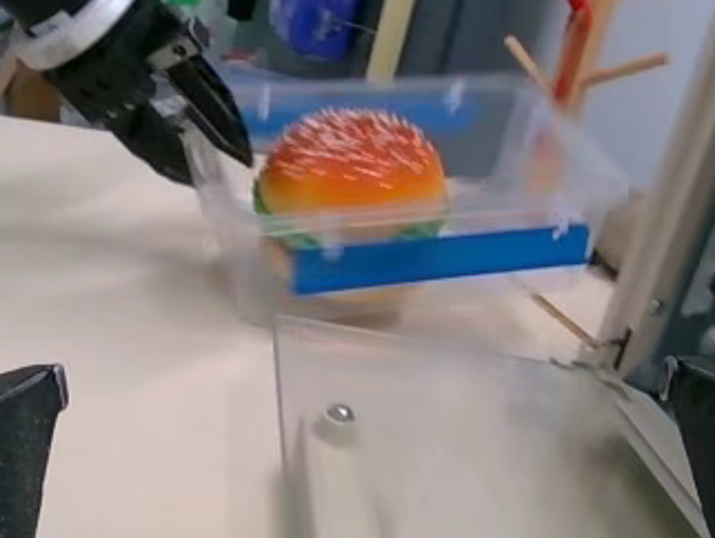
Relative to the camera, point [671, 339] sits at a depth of 35.9 cm.
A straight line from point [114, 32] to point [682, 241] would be 24.7 cm long.
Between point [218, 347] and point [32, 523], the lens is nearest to point [32, 523].
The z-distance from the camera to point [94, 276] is 41.3 cm.
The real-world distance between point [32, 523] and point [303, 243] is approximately 30.6 cm.
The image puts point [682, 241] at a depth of 34.6 cm.
